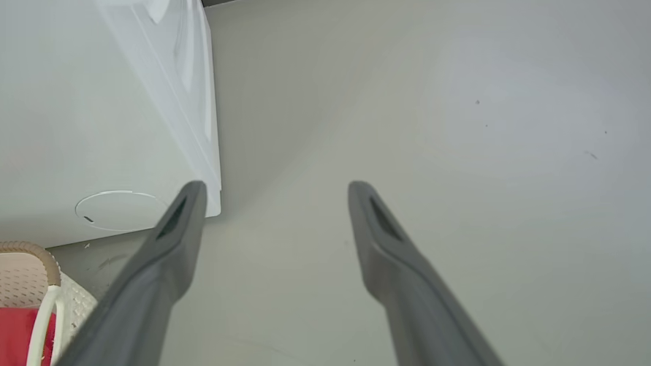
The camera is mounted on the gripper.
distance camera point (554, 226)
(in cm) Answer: 53.3
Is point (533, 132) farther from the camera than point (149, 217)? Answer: yes
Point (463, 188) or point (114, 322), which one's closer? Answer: point (114, 322)
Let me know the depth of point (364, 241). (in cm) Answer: 9.8
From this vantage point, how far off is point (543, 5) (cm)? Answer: 78.6
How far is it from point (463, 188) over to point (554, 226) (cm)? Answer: 12.4
